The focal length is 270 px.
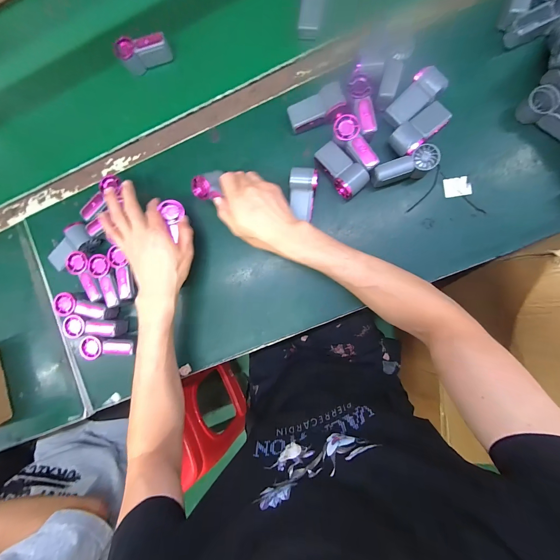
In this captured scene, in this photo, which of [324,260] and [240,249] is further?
[240,249]

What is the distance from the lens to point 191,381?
872 mm

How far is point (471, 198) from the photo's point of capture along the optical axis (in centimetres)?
43.9

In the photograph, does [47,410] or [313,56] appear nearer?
[313,56]

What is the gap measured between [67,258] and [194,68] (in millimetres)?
455

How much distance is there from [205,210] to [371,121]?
31.2 centimetres

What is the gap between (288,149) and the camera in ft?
1.53

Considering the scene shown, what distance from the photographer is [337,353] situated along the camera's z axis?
0.54 metres

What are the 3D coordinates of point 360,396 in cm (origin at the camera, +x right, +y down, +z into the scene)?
(14.9, 21.7, 49.7)

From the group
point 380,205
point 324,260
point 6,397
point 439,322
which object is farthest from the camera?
point 6,397

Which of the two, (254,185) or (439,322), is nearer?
(439,322)

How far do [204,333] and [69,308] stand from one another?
0.23 meters

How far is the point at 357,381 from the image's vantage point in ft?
1.67

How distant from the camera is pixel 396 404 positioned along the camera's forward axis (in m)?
0.50

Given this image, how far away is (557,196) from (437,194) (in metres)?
0.18

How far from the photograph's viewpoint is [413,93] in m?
0.41

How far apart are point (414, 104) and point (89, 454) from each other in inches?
36.90

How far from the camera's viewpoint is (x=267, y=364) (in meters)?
0.56

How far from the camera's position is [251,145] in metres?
0.48

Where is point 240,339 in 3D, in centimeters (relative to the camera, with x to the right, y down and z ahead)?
(-7.0, 10.7, 48.0)

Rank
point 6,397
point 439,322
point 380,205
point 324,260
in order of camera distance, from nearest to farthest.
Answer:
point 439,322, point 324,260, point 380,205, point 6,397

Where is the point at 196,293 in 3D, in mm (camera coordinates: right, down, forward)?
(-157, 26, 504)

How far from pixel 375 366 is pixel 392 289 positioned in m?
0.22
